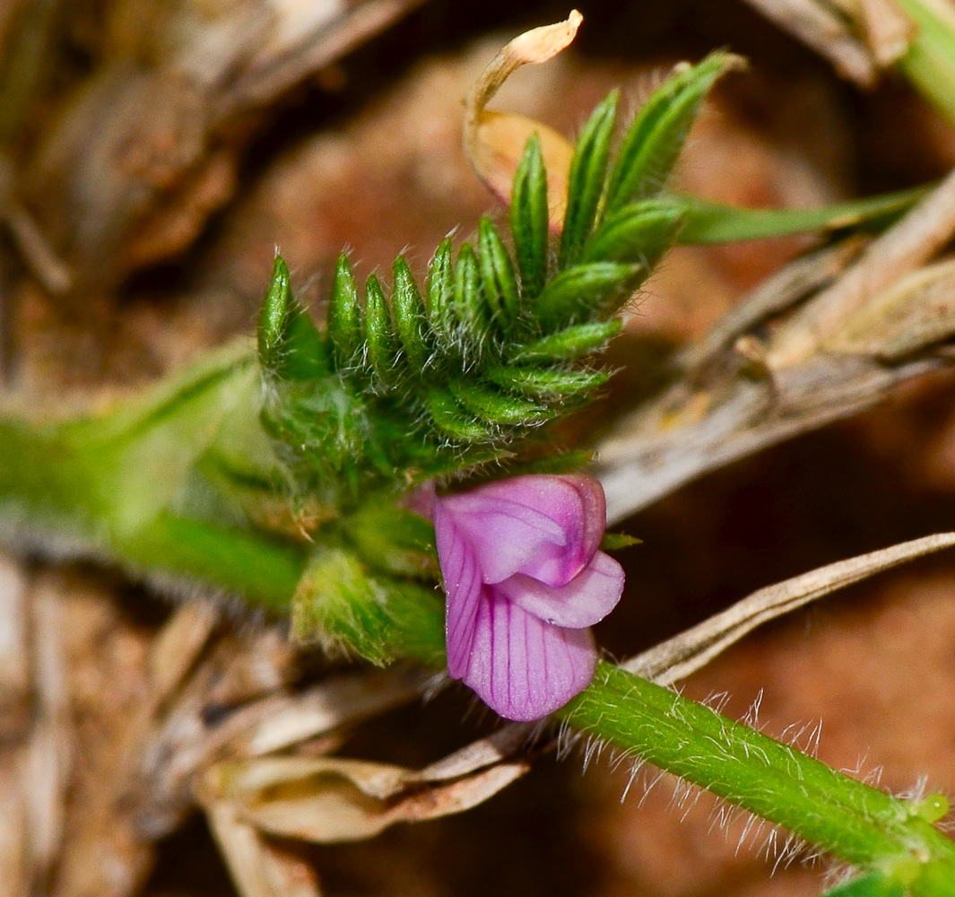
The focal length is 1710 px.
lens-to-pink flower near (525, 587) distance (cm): 5
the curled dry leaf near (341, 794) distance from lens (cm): 6
